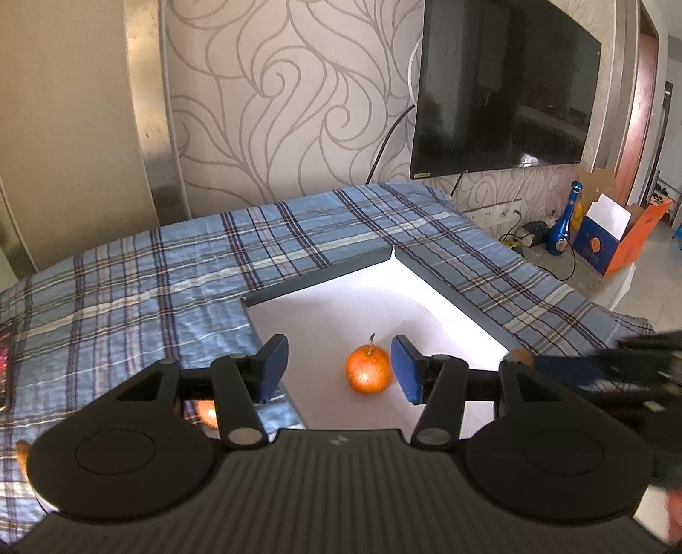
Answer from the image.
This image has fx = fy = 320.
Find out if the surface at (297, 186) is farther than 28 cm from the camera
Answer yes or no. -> yes
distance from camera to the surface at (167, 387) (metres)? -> 0.075 m from the camera.
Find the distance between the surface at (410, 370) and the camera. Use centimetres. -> About 10.8 cm from the camera.
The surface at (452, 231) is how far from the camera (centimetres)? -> The depth is 44.6 cm.
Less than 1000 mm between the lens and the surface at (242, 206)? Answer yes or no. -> yes
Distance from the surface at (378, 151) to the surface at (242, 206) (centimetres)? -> roughly 31.8 cm
